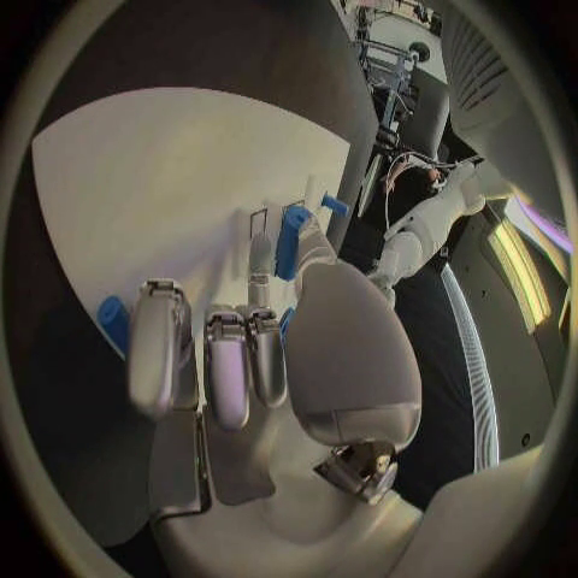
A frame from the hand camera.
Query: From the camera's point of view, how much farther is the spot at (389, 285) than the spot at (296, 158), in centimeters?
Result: ~19.1 cm.
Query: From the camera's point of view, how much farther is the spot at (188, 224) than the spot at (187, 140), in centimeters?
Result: ~2.4 cm.
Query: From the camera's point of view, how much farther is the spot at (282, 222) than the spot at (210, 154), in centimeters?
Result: ~6.8 cm.
